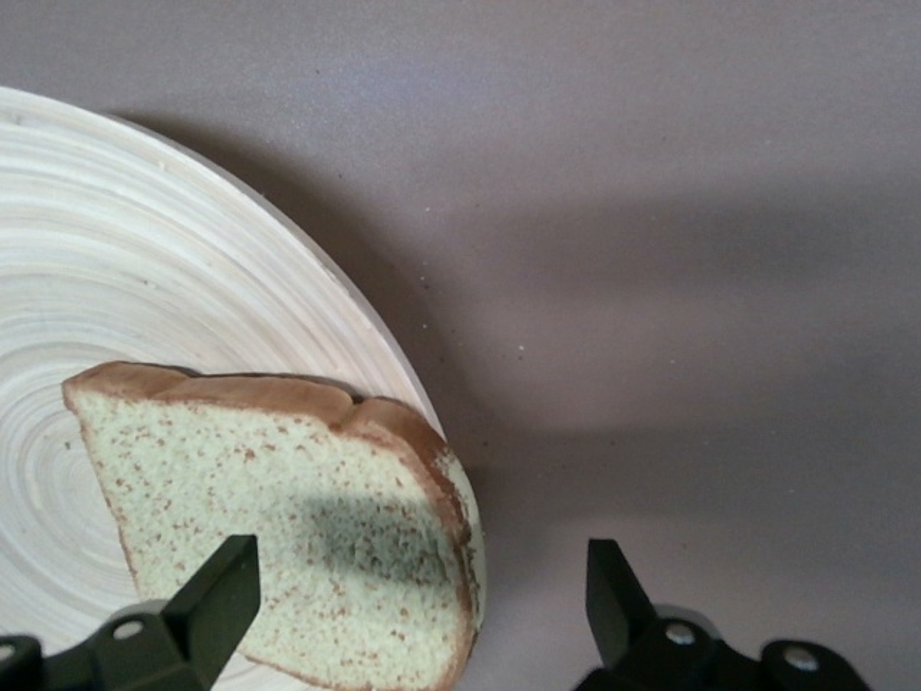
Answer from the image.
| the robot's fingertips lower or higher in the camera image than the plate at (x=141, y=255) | lower |
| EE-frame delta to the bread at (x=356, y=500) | 2.0 cm left, 1.7 cm up and 0.3 cm back |
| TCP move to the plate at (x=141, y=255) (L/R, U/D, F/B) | 9.0 cm left, 8.7 cm up and 2.0 cm forward |
